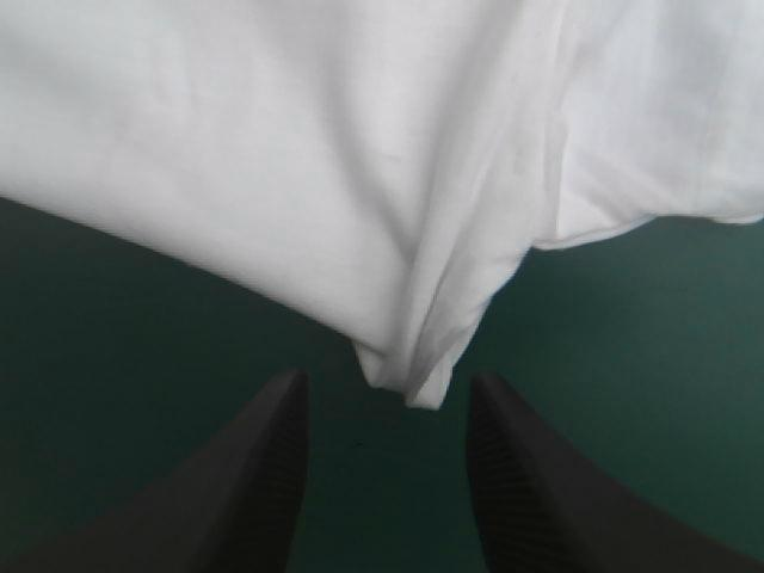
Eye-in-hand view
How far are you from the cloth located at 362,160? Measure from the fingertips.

6.7 cm

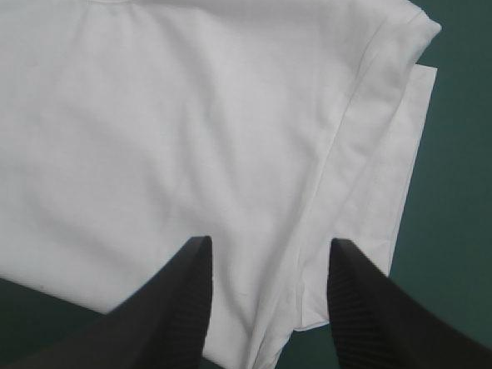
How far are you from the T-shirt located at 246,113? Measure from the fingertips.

20.6 cm

